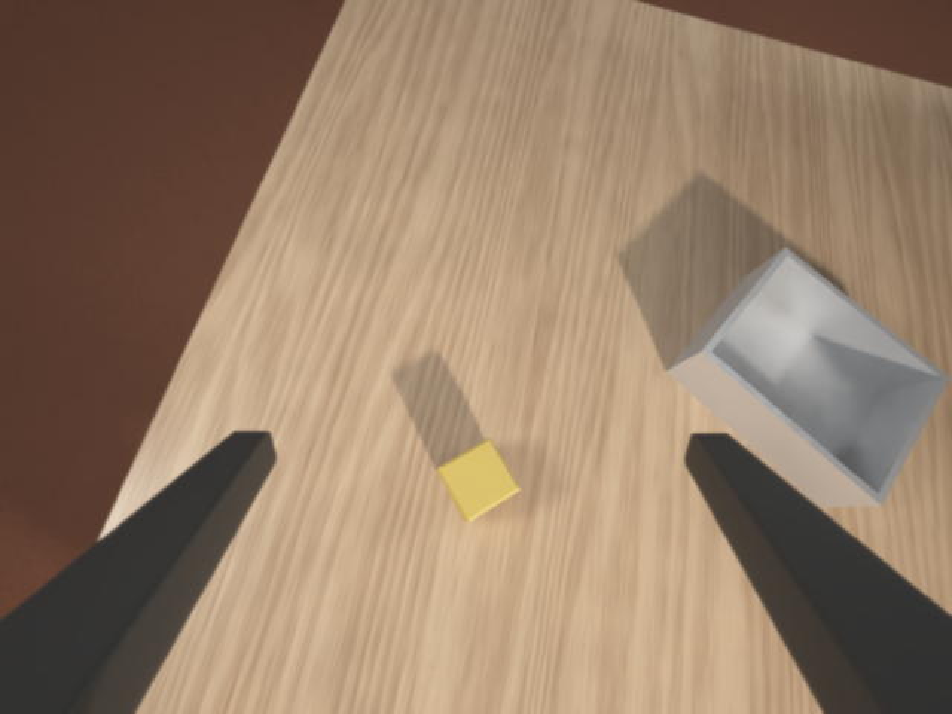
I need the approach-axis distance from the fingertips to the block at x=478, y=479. Approximately 3.5 inches.
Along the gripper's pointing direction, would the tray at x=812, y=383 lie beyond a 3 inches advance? Yep.
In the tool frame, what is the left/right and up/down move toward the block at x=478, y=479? 0.0 inches to the left / 3.7 inches down.
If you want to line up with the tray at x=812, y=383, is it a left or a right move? Right.
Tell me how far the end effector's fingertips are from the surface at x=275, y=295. Approximately 8.8 inches.
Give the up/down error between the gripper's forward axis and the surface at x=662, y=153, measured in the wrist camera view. 1.6 inches up.
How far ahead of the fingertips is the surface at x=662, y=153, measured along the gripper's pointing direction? Approximately 12.2 inches.
